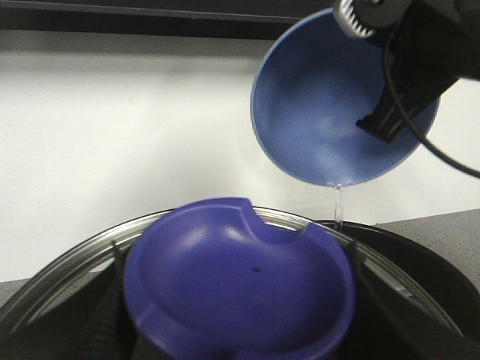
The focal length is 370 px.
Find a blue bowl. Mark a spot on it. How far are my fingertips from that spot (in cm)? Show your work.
Where the fingertips would meet: at (239, 270), depth ≈ 11.6 cm
Blue bowl: at (319, 82), depth ≈ 30.4 cm
Ahead = object depth - fingertip depth = 30.4 - 11.6 = 18.8 cm
Right of the fingertips ≈ 6.5 cm
Down from the fingertips ≈ -10.1 cm
Straight-line distance = √(ahead² + right² + down²) = √(18.8² + 6.5² + (-10.1)²) = 22.3 cm
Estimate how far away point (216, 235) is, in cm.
11.3
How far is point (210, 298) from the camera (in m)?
0.099
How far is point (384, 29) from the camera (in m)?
0.200
